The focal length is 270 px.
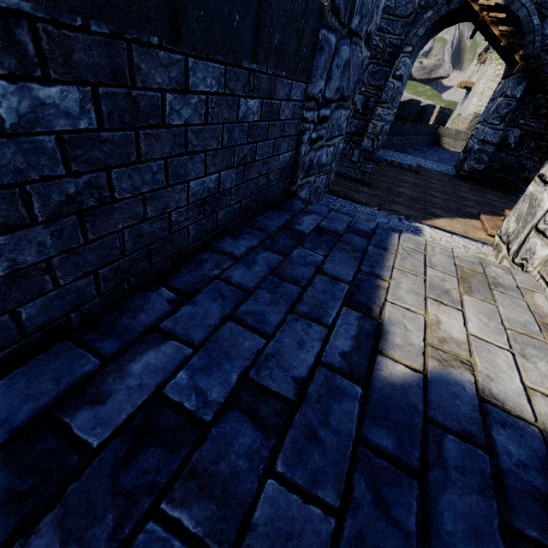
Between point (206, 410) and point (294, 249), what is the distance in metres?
1.46

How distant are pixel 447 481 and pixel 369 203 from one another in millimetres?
4727

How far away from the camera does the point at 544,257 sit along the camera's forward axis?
295 centimetres

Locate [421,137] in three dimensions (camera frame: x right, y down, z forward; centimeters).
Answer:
(800, -739, 1484)

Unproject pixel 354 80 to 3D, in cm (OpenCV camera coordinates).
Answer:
(114, -273, 385)

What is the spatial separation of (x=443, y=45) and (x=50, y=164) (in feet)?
357

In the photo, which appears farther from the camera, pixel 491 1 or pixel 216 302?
pixel 491 1

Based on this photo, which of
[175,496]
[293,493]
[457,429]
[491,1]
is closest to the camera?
[175,496]

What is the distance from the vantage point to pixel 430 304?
1.99m

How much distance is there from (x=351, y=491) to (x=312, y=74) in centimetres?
313

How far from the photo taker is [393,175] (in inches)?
296

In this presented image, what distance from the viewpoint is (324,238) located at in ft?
8.49

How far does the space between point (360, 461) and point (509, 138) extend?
1079 centimetres

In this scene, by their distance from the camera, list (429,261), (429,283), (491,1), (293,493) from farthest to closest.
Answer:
(491,1) > (429,261) > (429,283) > (293,493)

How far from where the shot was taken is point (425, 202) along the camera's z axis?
584 cm

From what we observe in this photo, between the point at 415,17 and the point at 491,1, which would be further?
the point at 415,17

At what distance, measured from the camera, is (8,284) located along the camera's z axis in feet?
3.29

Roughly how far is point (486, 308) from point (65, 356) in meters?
2.65

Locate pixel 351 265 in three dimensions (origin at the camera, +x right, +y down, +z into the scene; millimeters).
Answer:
(635, -74, 2244)

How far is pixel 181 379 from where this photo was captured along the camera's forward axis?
3.87 ft

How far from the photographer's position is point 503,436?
1226 millimetres

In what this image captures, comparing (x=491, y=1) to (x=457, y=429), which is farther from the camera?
(x=491, y=1)

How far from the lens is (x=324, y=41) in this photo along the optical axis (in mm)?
2518
